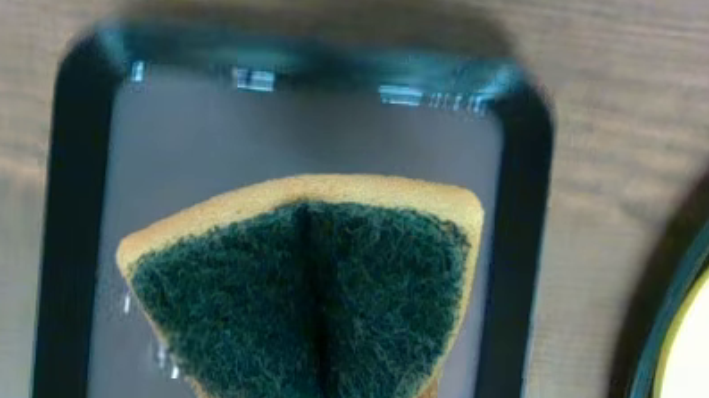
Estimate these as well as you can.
<question>What's the depth to pixel (165, 141)?</question>
<answer>Depth: 25.2 centimeters.</answer>
<question>Estimate the camera's range to the yellow-and-green scouring sponge at (308, 323).</question>
<answer>It's roughly 8.2 centimeters from the lens.</answer>
<question>Checking: how far is pixel (220, 377) from my camera right now?</question>
<answer>8.0 centimeters.</answer>
<question>Find the distance between pixel (245, 184) and the camera.</question>
<answer>Roughly 25.4 centimeters.</answer>
<question>Which lies at the greater depth: pixel (220, 352) or pixel (633, 72)?</question>
<answer>Looks like pixel (633, 72).</answer>
<question>camera to pixel (599, 109) distance pls</question>
<answer>I'd estimate 26.8 centimeters.</answer>
<question>How much distance separates the camera from pixel (104, 140)?</question>
<answer>24.7 centimeters or so.</answer>
